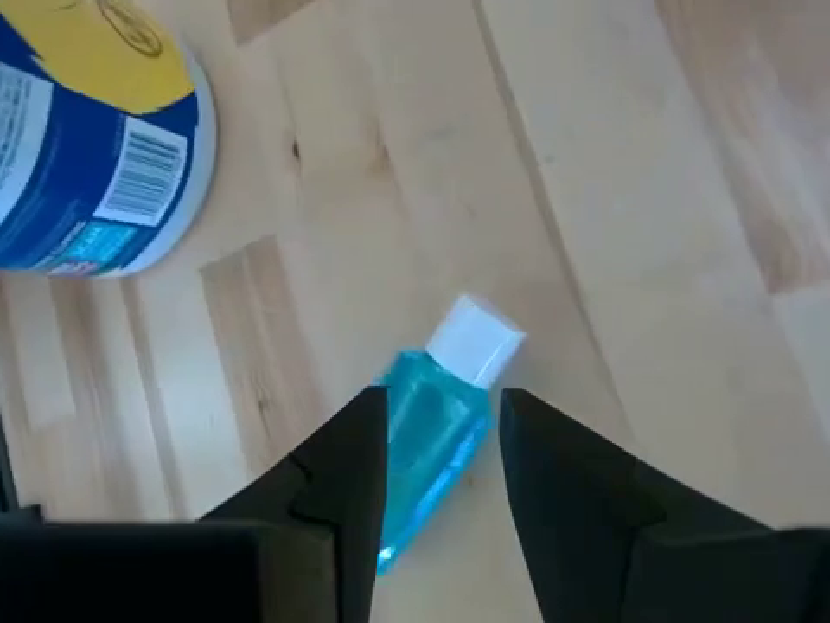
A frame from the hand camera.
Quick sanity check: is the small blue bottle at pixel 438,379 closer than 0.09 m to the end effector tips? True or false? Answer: true
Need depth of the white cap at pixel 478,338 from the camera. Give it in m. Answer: Maybe 0.15 m.
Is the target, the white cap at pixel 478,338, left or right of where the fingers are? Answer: Right, that's it.
